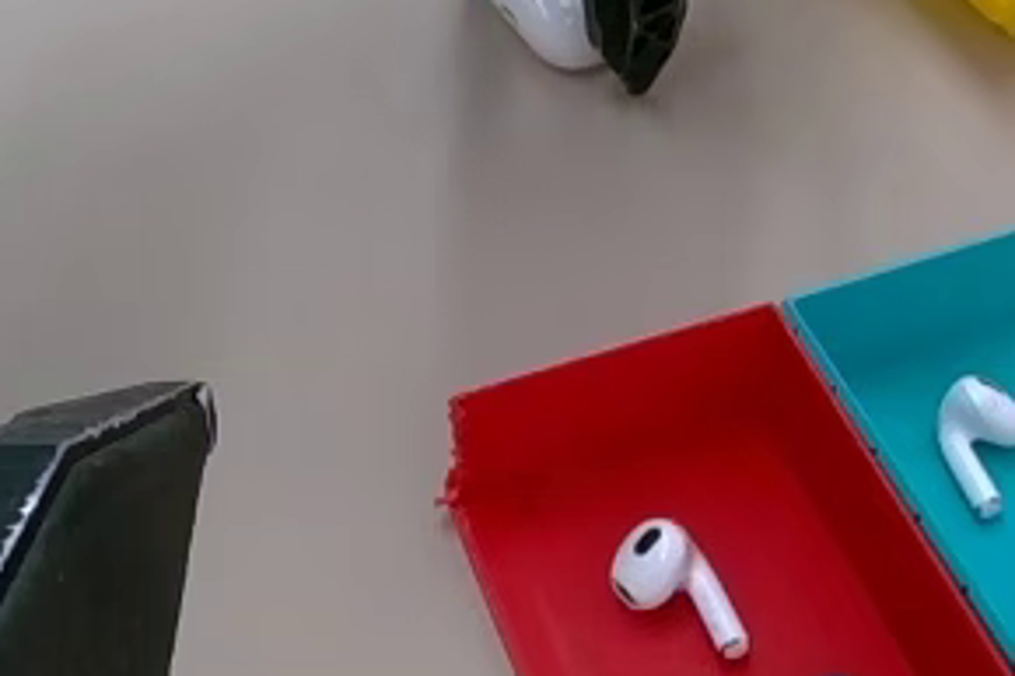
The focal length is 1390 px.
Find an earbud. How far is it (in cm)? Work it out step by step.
Location: (656, 565)
Edge pixels: (627, 538), (743, 654)
Size in pixels = √((743 - 627)² + (654 - 538)²) = 164 px
Physical size ≈ 3.1 cm
Distance from the camera = focal length · physical size / size in pixels = 1390 · 3.1 / 164 = 26.3 cm
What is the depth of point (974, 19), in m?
0.385
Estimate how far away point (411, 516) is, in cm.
28.0
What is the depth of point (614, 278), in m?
0.324
